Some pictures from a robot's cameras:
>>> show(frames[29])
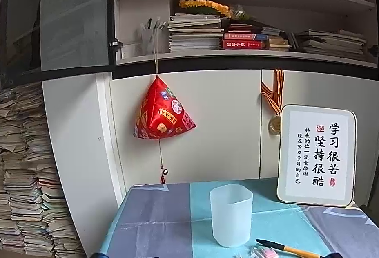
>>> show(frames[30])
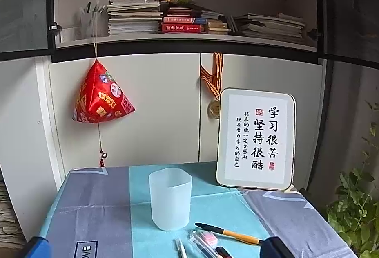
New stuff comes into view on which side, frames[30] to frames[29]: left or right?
Left.
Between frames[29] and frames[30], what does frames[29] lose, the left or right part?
Right.
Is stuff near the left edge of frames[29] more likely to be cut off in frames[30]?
Yes.
